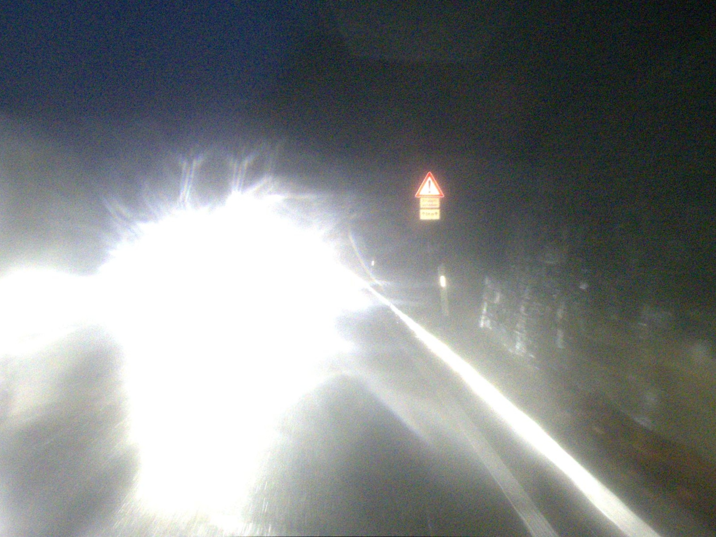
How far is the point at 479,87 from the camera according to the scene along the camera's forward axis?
44.3 m

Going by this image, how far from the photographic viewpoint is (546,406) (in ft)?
42.6

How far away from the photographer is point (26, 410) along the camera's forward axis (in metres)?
13.3

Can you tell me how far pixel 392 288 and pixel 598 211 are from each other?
29416 millimetres

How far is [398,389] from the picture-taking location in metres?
15.5

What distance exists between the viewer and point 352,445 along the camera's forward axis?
11409 mm

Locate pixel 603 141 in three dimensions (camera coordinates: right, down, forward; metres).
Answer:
(2.41, -1.24, 15.06)

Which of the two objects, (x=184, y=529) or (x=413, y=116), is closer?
(x=184, y=529)

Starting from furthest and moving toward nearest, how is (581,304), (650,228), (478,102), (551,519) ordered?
(478,102) > (581,304) > (650,228) > (551,519)

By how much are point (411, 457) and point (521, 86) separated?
1352 inches

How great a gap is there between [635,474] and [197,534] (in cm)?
285

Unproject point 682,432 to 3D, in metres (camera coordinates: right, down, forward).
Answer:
(2.15, 1.08, 10.17)

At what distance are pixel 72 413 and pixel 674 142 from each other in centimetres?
588

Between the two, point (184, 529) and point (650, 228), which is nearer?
point (184, 529)

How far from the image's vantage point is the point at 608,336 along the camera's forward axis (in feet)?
44.4

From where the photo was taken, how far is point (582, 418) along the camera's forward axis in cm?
1190

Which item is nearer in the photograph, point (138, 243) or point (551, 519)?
point (551, 519)

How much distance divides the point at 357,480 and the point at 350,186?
3487cm

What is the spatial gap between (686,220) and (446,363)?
26.8 feet

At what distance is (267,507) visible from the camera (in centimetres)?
891

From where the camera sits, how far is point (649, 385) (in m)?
11.6

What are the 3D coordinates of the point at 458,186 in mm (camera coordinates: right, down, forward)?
(2932, -2362, 44543)

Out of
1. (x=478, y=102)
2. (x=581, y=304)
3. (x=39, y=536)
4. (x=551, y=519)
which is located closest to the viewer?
(x=39, y=536)
